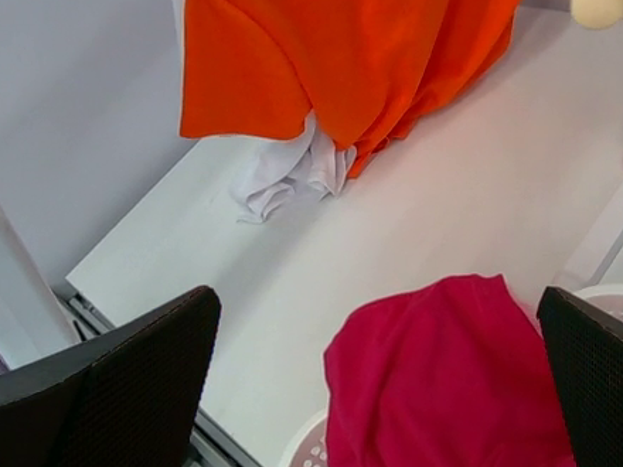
### To centre the red garment located at x=477, y=454 in view, should the wrist camera pan left or right?
Right

### To bring the red garment located at x=477, y=454 to the middle of the view, should the image content be dragged left or right?
Left

